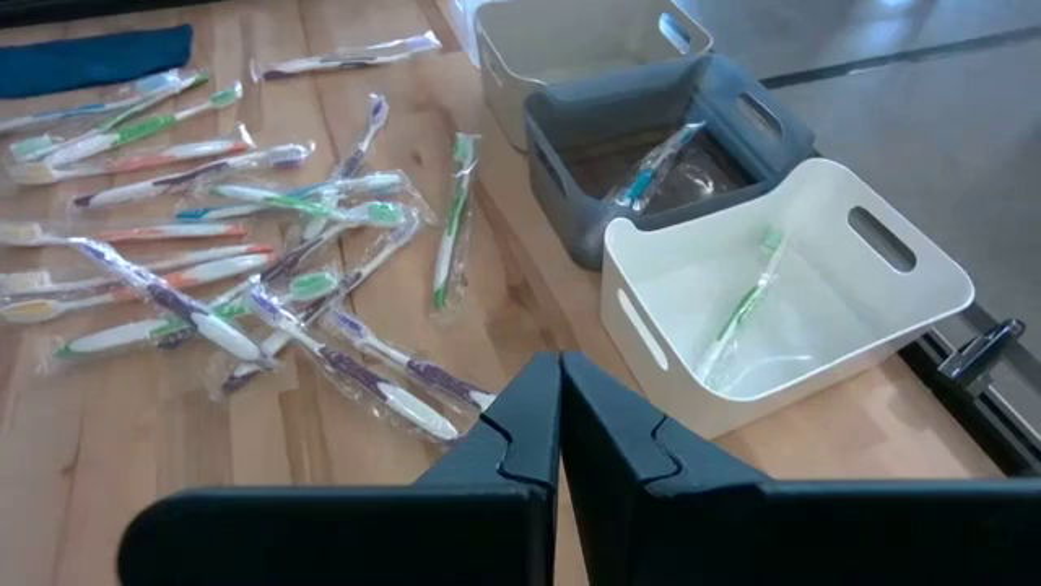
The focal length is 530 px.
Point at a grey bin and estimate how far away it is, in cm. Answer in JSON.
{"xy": [597, 119], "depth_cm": 45.2}
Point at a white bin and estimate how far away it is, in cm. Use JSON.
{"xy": [848, 306], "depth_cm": 38.9}
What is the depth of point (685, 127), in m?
0.489
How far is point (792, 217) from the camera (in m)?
0.402
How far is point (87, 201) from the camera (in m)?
0.441
